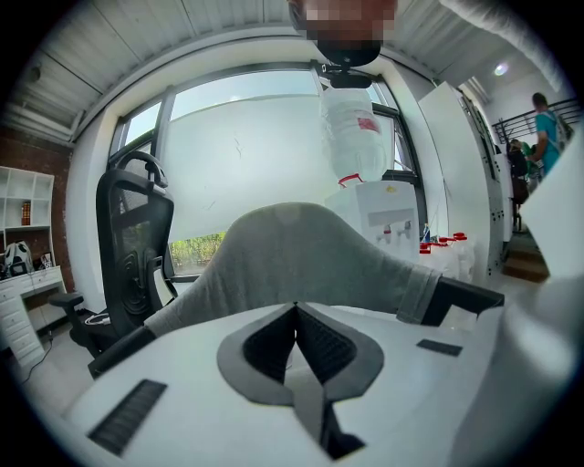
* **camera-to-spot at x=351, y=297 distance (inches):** 11.0
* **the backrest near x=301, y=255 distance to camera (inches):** 12.1
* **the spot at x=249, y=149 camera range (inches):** 39.5
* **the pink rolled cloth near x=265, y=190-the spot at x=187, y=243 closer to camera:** No pink rolled cloth in view
